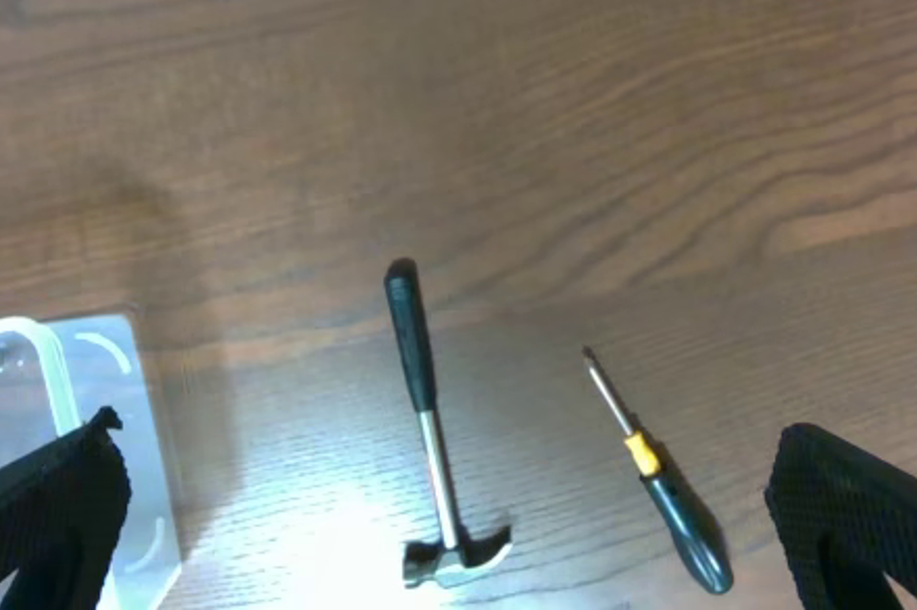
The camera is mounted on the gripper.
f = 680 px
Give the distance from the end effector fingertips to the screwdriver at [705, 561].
350mm
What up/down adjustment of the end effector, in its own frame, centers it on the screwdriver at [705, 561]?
down: 252mm
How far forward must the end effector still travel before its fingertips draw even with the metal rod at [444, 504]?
222mm
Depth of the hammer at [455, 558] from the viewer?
392mm
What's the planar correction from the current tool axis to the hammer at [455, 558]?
right: 6mm, down: 264mm
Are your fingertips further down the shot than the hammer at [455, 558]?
no
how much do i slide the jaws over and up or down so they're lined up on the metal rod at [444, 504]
right: 0mm, down: 238mm
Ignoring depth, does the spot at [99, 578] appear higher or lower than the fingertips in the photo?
lower
